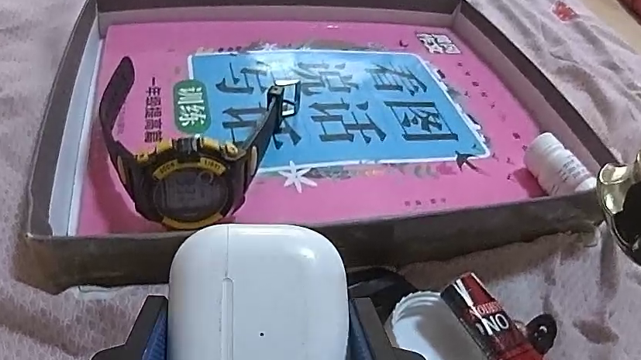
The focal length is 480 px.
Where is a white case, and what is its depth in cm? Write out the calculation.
Pixel: (256, 296)
Endpoints: (167, 342), (347, 342)
Size in pixels = 347 − 167 = 180 px
Real size ≈ 4.1 cm
Distance from the camera = focal length × real size ÷ size in pixels = 480 × 4.1 ÷ 180 = 10.9 cm
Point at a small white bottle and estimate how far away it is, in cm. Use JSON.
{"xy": [557, 169], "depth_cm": 22.6}
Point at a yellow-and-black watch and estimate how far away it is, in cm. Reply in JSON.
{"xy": [183, 183], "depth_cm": 18.7}
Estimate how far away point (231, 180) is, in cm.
19.4
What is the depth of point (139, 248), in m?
0.170
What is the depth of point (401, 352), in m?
0.095
